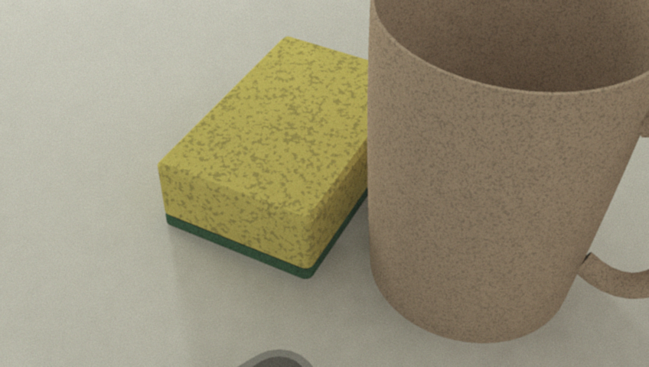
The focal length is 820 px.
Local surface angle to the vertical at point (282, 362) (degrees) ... 0
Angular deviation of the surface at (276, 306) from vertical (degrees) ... 90
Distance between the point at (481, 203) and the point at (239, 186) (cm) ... 10.9
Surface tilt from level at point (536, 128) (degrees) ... 89
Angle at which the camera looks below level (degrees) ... 43
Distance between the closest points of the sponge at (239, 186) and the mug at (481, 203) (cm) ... 1.0
